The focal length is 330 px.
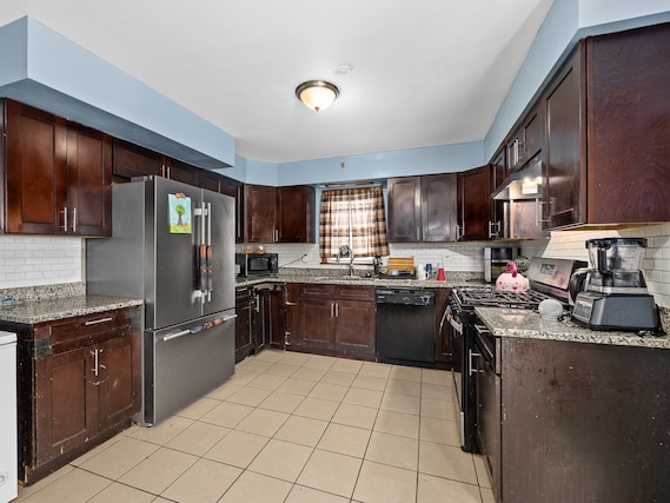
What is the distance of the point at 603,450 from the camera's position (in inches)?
58.5

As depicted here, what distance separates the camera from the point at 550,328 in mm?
1612

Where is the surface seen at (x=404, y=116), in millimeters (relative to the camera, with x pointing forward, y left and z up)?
(3152, -650, 1289)

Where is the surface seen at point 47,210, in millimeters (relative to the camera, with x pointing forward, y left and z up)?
(2087, 1920, 276)

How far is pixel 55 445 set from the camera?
72.1 inches

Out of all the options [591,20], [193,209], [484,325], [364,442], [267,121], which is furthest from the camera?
[267,121]

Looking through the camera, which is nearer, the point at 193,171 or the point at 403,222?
the point at 193,171

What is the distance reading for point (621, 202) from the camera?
1482 mm

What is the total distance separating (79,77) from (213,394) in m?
2.62

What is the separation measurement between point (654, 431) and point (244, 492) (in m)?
1.94

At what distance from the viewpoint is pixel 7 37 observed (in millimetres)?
1755

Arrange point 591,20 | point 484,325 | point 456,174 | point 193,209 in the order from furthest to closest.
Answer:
1. point 456,174
2. point 193,209
3. point 484,325
4. point 591,20

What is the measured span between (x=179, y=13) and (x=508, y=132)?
2446 millimetres

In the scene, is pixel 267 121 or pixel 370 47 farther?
pixel 267 121

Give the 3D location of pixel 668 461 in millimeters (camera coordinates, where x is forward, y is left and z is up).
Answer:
(1442, -1386, -875)

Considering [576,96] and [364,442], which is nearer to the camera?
[576,96]

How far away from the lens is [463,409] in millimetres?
2215

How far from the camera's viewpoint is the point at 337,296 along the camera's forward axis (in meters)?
3.96

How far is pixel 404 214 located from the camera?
411 centimetres

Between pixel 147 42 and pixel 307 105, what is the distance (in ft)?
3.71

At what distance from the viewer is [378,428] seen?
2.45 m

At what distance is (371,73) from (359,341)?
2.78 m

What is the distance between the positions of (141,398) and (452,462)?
7.22 feet
